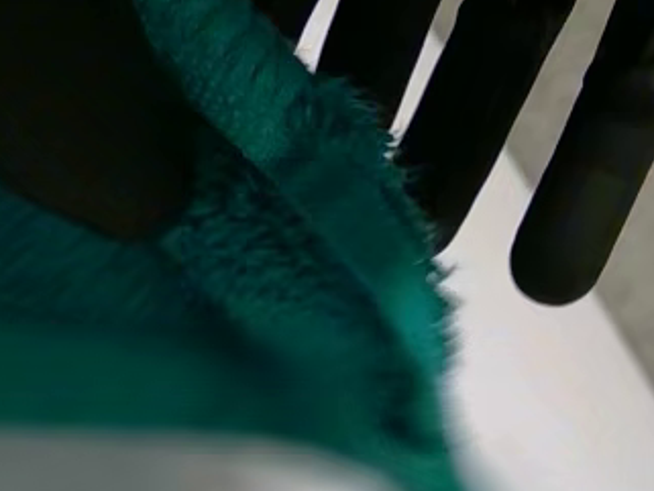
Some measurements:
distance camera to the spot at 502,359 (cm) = 33
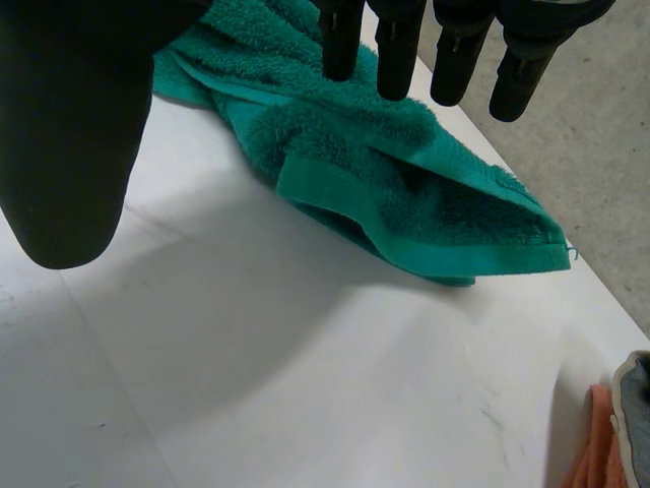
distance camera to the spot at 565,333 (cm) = 34
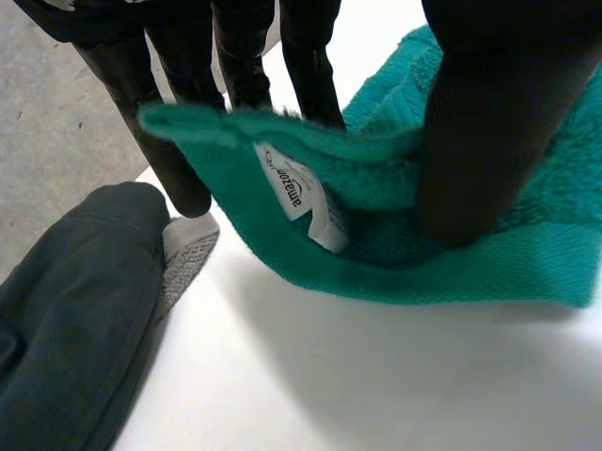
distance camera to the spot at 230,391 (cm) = 16
